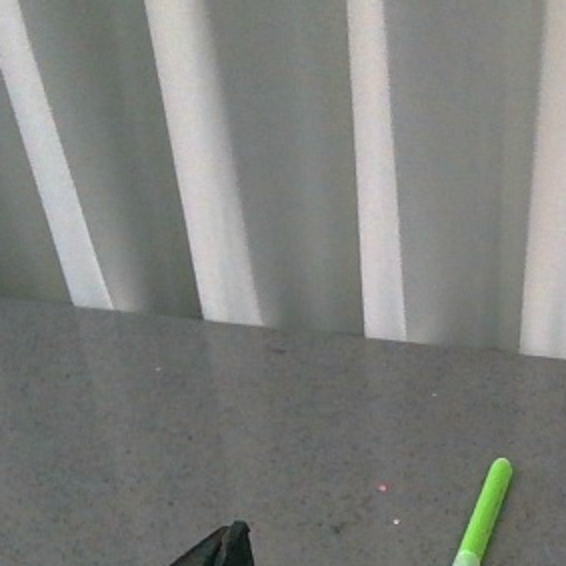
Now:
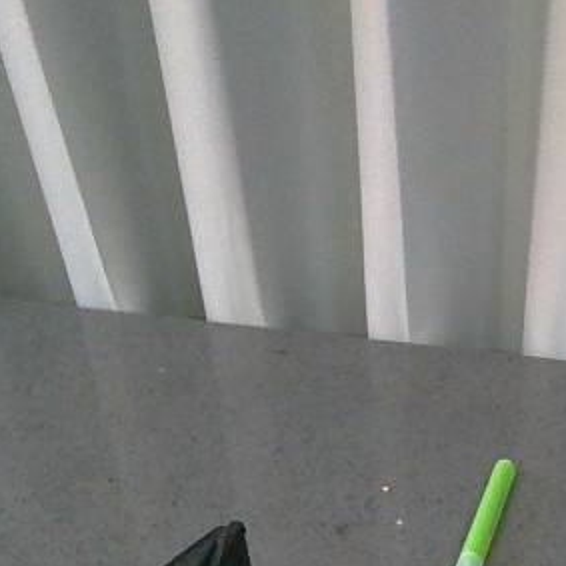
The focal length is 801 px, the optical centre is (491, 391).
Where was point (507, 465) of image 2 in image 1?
[504, 463]
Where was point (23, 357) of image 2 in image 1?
[19, 357]
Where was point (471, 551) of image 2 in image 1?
[467, 550]
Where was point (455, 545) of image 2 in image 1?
[451, 544]
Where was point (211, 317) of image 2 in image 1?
[207, 316]
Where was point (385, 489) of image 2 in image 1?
[382, 488]
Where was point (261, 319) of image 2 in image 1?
[258, 318]
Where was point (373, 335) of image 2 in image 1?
[370, 333]
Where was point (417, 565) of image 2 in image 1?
[413, 564]
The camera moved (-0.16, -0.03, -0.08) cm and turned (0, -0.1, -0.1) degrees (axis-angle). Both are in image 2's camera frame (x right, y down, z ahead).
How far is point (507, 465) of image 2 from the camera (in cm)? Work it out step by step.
In image 1: (504, 463)
Lens distortion: small
Corrected for the turn = (504, 463) rotated by (0, 0.1, 0.1) degrees = (505, 463)
Parallax in x = 505 - 507 = -2 px, too small to triangulate
Depth ≈ 55.4 cm
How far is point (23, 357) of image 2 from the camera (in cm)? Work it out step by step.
In image 1: (19, 357)
Lens distortion: too large to triangulate
Depth ≈ 67.9 cm
